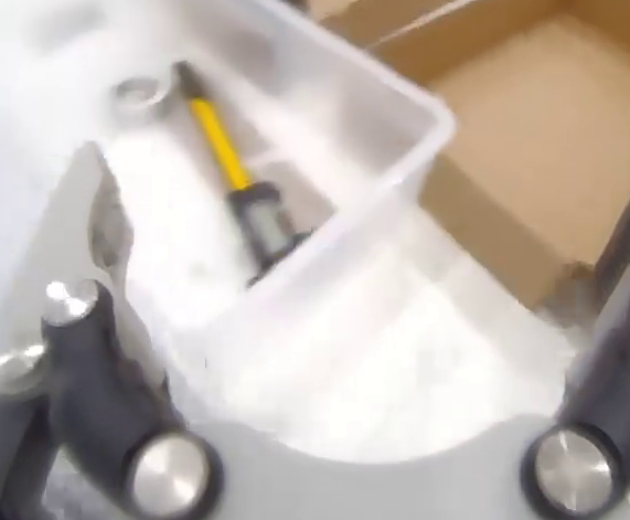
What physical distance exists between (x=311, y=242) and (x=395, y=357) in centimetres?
10.7

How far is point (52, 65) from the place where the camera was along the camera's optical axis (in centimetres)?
42.6

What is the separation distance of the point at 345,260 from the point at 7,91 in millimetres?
296

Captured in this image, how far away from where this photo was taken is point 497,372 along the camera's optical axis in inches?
13.05

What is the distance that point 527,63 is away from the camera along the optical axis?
1.551 ft

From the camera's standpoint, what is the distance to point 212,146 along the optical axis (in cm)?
40.9

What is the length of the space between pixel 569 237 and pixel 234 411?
0.812ft

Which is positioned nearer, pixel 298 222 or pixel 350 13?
pixel 298 222

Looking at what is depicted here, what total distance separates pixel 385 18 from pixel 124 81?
0.778 feet

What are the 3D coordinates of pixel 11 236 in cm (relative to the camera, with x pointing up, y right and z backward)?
(5.2, -64.5, -122.4)

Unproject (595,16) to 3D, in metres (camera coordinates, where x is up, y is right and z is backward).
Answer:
(0.245, 0.289, -0.485)

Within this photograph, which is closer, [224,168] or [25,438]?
[25,438]

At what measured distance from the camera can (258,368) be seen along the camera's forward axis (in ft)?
1.108

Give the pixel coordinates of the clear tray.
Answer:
[326, 35]

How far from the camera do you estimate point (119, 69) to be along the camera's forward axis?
0.464 metres

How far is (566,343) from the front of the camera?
13.31 inches

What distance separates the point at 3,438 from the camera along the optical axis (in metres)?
0.088

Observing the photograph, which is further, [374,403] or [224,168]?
[224,168]
